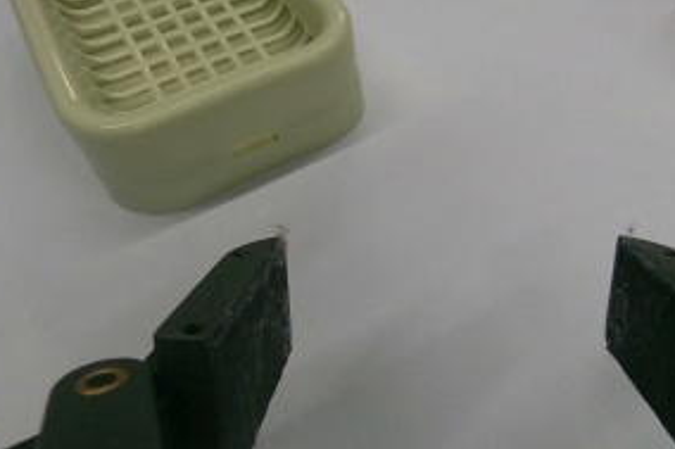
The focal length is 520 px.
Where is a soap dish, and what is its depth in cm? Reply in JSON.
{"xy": [193, 53], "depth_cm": 16.7}
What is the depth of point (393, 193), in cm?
15.6
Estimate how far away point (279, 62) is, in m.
0.139
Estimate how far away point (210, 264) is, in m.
0.143
